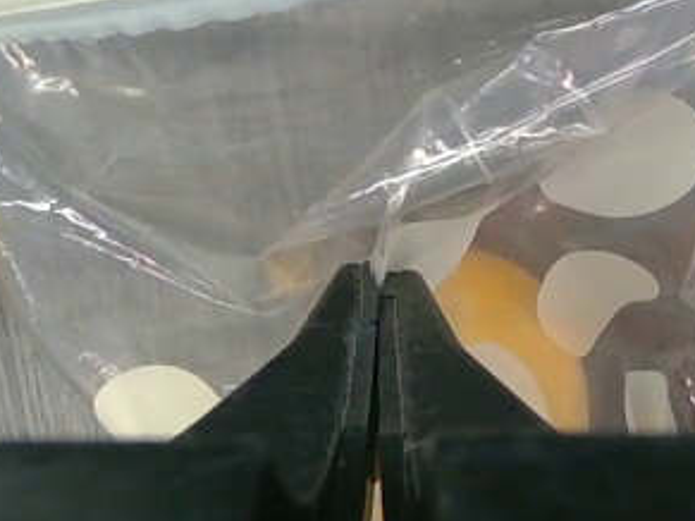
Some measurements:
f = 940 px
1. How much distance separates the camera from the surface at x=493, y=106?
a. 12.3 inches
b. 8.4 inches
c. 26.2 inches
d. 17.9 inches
b
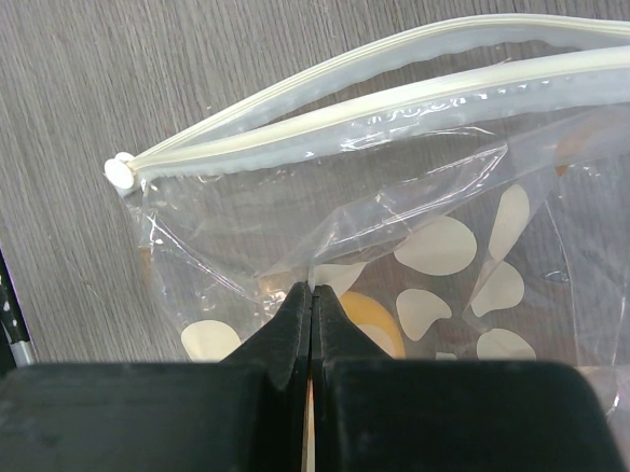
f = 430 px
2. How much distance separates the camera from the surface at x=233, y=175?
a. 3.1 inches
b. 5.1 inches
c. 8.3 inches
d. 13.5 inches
c
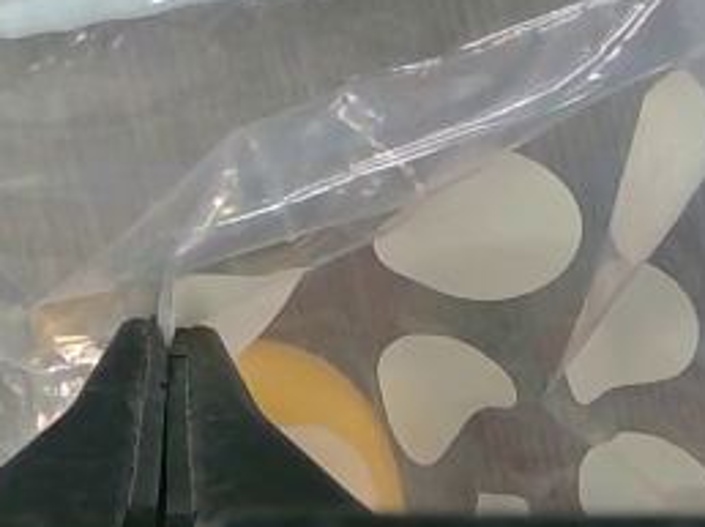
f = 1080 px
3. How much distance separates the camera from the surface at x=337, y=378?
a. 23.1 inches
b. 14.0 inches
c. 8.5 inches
c
